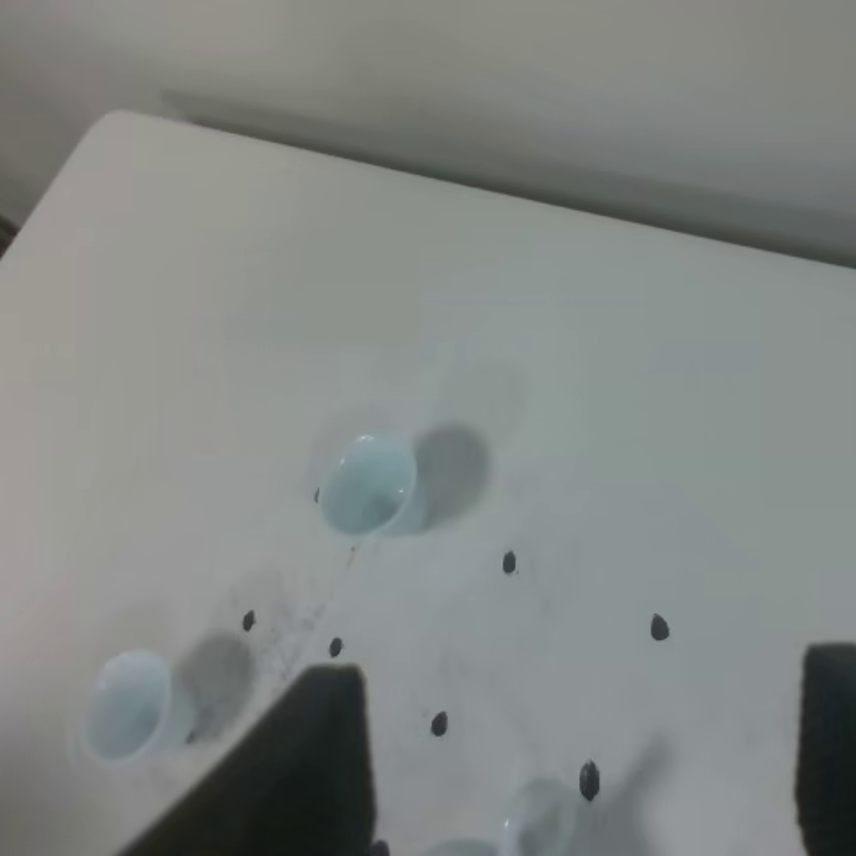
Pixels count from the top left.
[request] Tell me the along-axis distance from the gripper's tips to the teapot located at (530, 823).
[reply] 27.3 cm.
